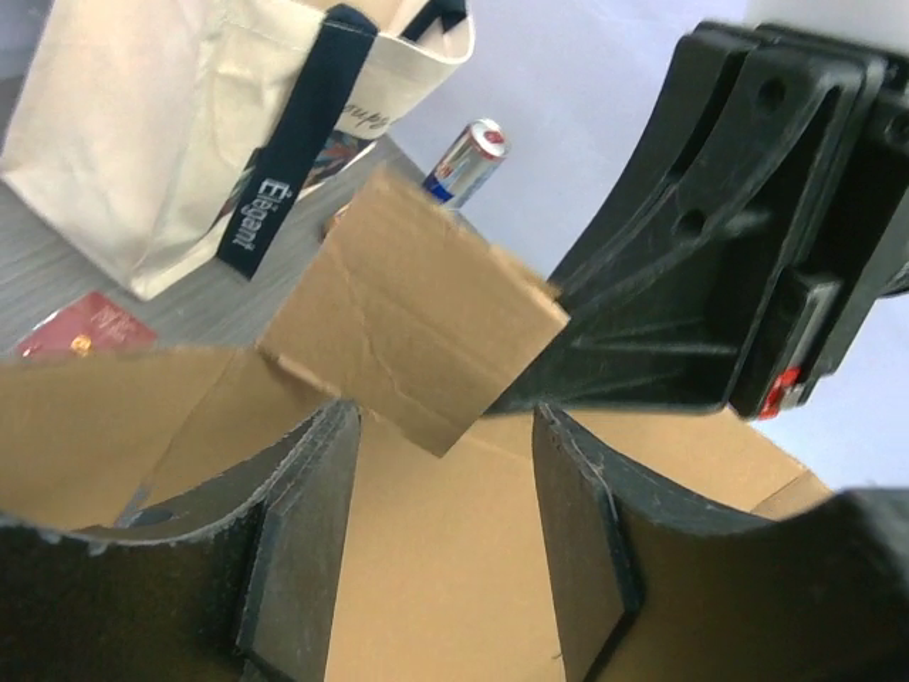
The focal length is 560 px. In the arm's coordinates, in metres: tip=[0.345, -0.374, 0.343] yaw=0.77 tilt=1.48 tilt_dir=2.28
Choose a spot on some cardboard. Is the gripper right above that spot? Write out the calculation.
Cardboard: pixel (412, 320)
Where the gripper would land: (410, 437)
Gap right in the picture ~ -0.014 m
Gap up in the picture ~ 0.020 m
Picture right, in the arm's axes = (cos(yaw), sin(yaw)) = (cos(0.77), sin(0.77)) = (0.718, 0.696)
Picture up, in the arm's axes = (-sin(yaw), cos(yaw)) = (-0.696, 0.718)
Move = gap right * picture right + gap up * picture up = -0.014 * (0.718, 0.696) + 0.020 * (-0.696, 0.718) = (-0.024, 0.005) m
Target = tip + move = (0.345, -0.374) + (-0.024, 0.005) = (0.321, -0.369) m
Distance to move = sqrt((-0.024)**2 + 0.005**2) = 0.025 m
Lined up (within 0.02 m)? 0.025 >= 0.02, so no
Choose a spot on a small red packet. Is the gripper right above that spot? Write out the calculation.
Small red packet: pixel (90, 326)
Where the gripper would land: (410, 437)
Gap right in the picture ~ -0.123 m
Gap up in the picture ~ 0.172 m
Picture right, in the arm's axes = (cos(yaw), sin(yaw)) = (cos(0.77), sin(0.77)) = (0.718, 0.696)
Picture up, in the arm's axes = (-sin(yaw), cos(yaw)) = (-0.696, 0.718)
Move = gap right * picture right + gap up * picture up = -0.123 * (0.718, 0.696) + 0.172 * (-0.696, 0.718) = (-0.208, 0.038) m
Target = tip + move = (0.345, -0.374) + (-0.208, 0.038) = (0.137, -0.336) m
Distance to move = sqrt((-0.208)**2 + 0.038**2) = 0.211 m
Lined up (within 0.02 m)? 0.211 >= 0.02, so no
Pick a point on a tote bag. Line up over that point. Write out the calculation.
Tote bag: pixel (175, 124)
Where the gripper would land: (410, 437)
Gap right in the picture ~ -0.104 m
Gap up in the picture ~ 0.239 m
Picture right, in the arm's axes = (cos(yaw), sin(yaw)) = (cos(0.77), sin(0.77)) = (0.718, 0.696)
Picture up, in the arm's axes = (-sin(yaw), cos(yaw)) = (-0.696, 0.718)
Move = gap right * picture right + gap up * picture up = -0.104 * (0.718, 0.696) + 0.239 * (-0.696, 0.718) = (-0.241, 0.099) m
Target = tip + move = (0.345, -0.374) + (-0.241, 0.099) = (0.104, -0.275) m
Distance to move = sqrt((-0.241)**2 + 0.099**2) = 0.261 m
Lined up already (within 0.02 m)? 0.261 >= 0.02, so no
